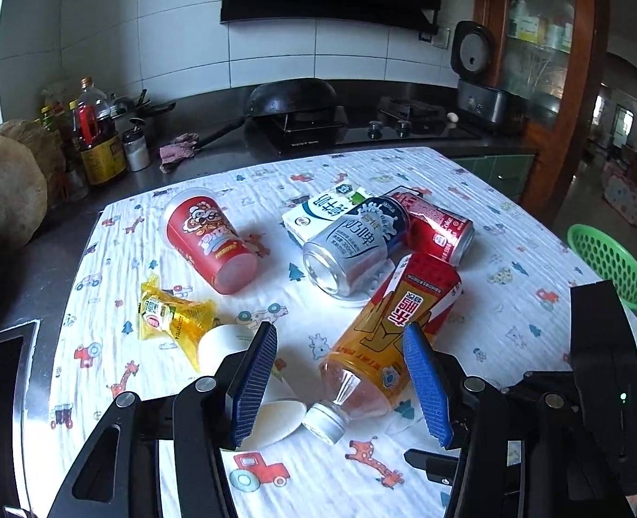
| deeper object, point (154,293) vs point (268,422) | Point (154,293) |
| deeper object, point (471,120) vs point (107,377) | Point (471,120) |
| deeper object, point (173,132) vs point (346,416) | Point (173,132) |
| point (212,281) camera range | 0.278 meters |
